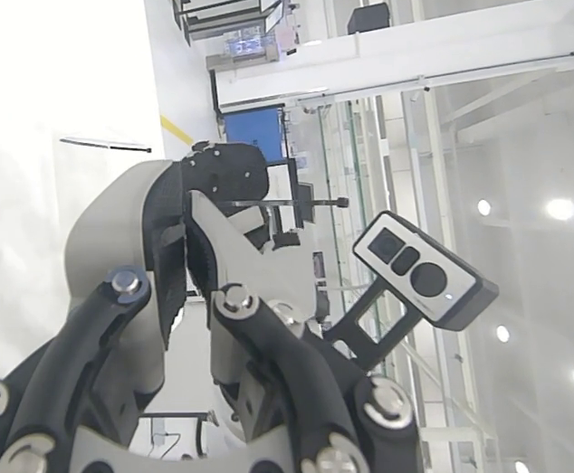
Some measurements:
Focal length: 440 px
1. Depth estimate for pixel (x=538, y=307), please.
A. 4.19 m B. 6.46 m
A.
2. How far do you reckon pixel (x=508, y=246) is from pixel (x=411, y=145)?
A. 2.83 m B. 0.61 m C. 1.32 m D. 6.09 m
C.
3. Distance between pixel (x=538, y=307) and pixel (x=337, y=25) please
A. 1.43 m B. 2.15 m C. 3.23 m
C.
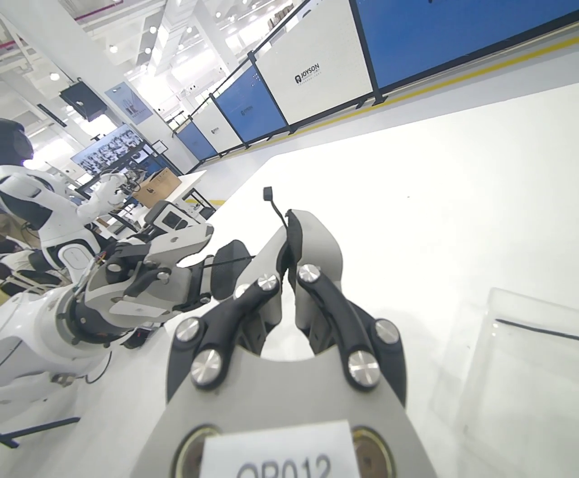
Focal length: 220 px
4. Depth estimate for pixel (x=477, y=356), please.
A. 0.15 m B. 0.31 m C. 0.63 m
A.
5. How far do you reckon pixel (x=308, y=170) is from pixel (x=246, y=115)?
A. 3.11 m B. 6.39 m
A.
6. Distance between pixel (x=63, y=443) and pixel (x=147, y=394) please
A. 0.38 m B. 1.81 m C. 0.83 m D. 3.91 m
C.
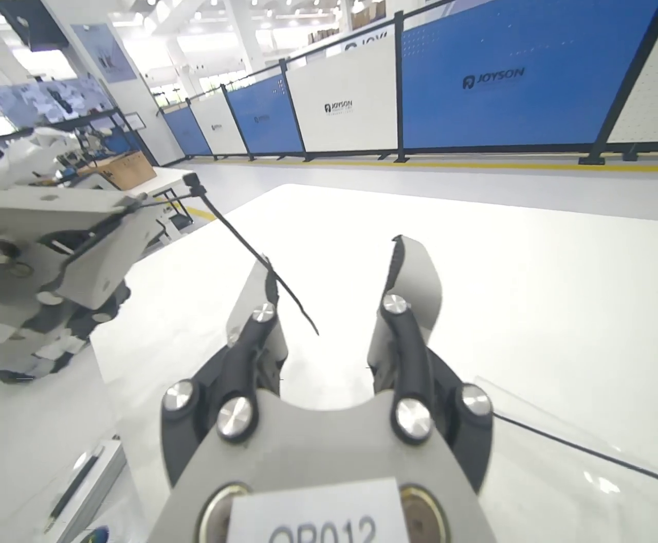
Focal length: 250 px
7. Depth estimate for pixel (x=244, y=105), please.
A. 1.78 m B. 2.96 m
B.
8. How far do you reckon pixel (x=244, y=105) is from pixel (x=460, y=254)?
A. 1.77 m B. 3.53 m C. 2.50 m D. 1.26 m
B.
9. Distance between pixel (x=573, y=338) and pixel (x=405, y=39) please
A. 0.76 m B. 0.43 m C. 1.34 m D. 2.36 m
D.
